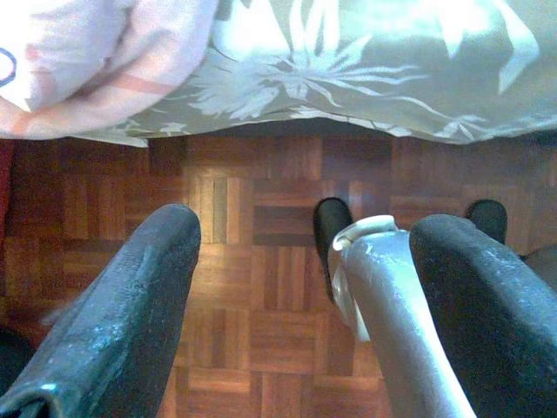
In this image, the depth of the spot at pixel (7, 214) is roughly 717 mm.
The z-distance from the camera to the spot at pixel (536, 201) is 625 mm.
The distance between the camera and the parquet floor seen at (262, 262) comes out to 684 mm.
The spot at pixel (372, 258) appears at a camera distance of 253 mm.
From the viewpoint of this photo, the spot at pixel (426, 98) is 295 mm away.
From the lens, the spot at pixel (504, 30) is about 231 mm away.
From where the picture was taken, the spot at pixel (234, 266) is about 690 mm away.
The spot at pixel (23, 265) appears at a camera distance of 729 mm.
